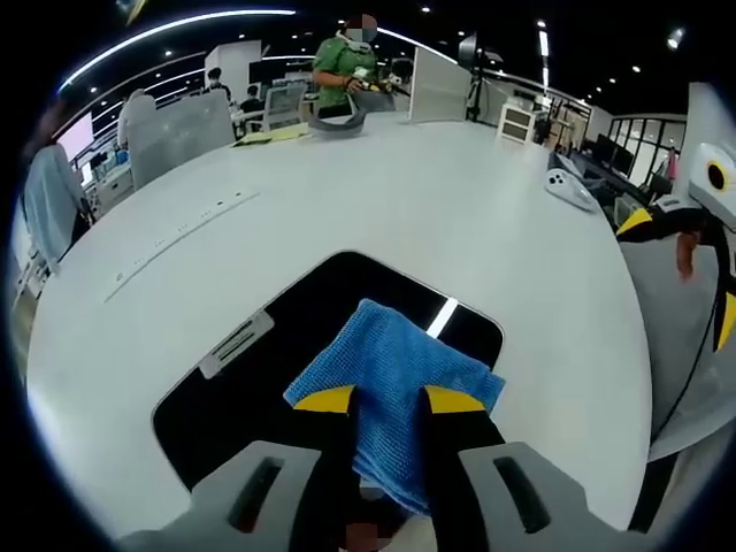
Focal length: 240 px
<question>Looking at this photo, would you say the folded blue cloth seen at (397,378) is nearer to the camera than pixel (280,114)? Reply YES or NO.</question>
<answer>YES.</answer>
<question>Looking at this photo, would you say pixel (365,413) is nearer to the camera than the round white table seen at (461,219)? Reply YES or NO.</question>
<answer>YES.</answer>
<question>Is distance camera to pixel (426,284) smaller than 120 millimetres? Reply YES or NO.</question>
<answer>NO.</answer>
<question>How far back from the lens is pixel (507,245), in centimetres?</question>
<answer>25.9 centimetres.</answer>
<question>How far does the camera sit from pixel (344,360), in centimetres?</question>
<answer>12.6 centimetres.</answer>
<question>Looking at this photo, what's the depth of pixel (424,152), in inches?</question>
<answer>20.4 inches.</answer>
